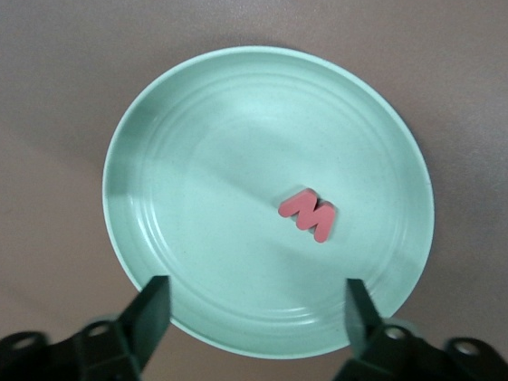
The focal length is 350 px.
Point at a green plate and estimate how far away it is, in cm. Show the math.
Location: (168, 155)
Endpoints: (148, 85), (387, 317)
Size in the image = √((387 - 148)² + (317 - 85)²) = 333 px
Real size ≈ 19.6 cm
Depth = focal length · real size / size in the image = 350 · 19.6 / 333 = 20.6 cm
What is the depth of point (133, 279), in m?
0.23
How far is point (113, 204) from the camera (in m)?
0.22
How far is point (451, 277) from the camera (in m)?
0.23
